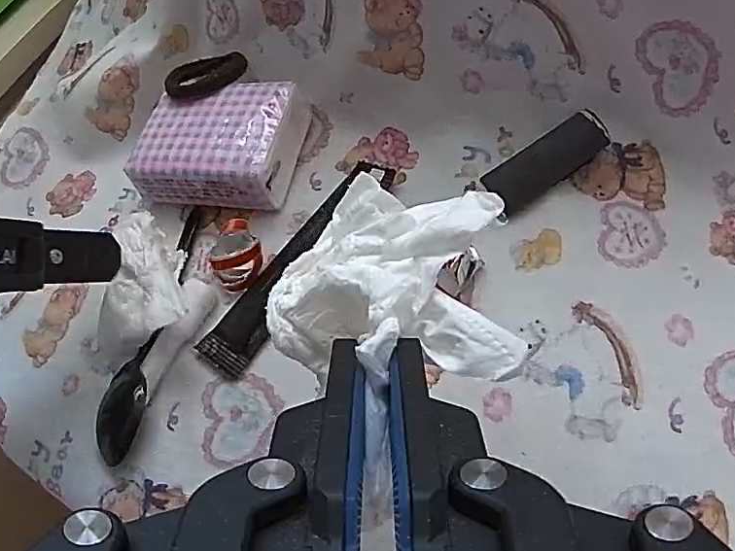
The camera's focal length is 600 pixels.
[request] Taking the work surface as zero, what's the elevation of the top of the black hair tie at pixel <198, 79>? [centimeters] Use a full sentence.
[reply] The top of the black hair tie at pixel <198, 79> is 3.8 centimeters above the work surface.
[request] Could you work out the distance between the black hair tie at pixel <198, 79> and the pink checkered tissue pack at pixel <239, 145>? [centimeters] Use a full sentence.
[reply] The real-world distance between the black hair tie at pixel <198, 79> and the pink checkered tissue pack at pixel <239, 145> is approximately 4.6 centimeters.
